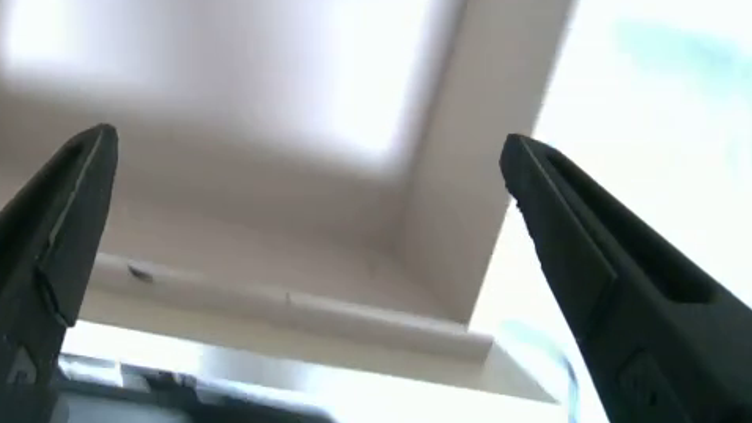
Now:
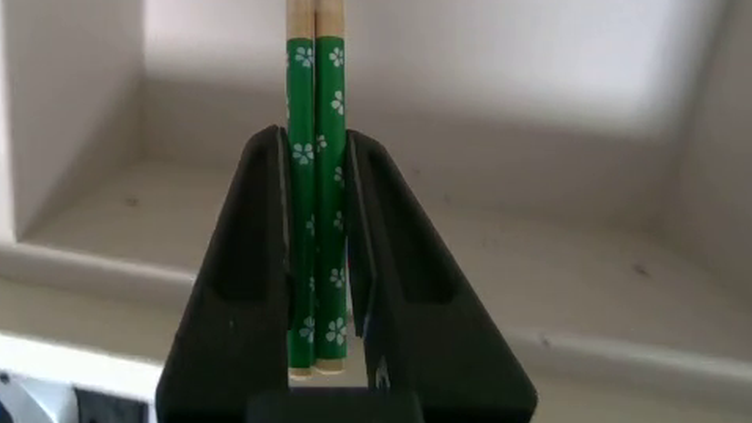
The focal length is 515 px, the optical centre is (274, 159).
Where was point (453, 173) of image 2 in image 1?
[252, 187]
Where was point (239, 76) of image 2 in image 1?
[82, 94]
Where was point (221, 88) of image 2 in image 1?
[64, 102]
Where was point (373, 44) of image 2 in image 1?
[195, 81]
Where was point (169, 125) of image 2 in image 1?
[12, 129]
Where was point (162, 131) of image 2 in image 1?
[5, 135]
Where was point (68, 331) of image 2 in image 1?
out of view
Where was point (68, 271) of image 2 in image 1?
out of view
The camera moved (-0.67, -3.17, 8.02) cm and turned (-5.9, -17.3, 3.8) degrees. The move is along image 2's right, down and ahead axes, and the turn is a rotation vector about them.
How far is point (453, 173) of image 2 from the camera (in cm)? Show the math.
Same point in image 1: (252, 187)
Lens distortion: small
Corrected for the turn = (252, 187) rotated by (5.9, 17.3, -3.8) degrees = (411, 130)
Disparity in y = 130 - 173 = -43 px
Pixels from centre = 130 - 159 = -29 px
Depth = (focal length * move down - pixels from centre * move ahead) / disparity = (515 * (-3.17) - (-29) * 8.02) / (-43) = (-1632.55 - (-232.58)) / (-43) = -1399.97 / (-43) = 32.6 cm
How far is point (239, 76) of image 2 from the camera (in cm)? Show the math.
Same point in image 1: (82, 94)
Lens distortion: small
Corrected for the turn = (82, 94) rotated by (5.9, 17.3, -3.8) degrees = (239, 52)
Disparity in y = 52 - 76 = -24 px
Pixels from centre = 52 - 159 = -107 px
Depth = (focal length * move down - pixels from centre * move ahead) / disparity = (515 * (-3.17) - (-107) * 8.02) / (-24) = (-1632.55 - (-858.14)) / (-24) = -774.41 / (-24) = 32.3 cm
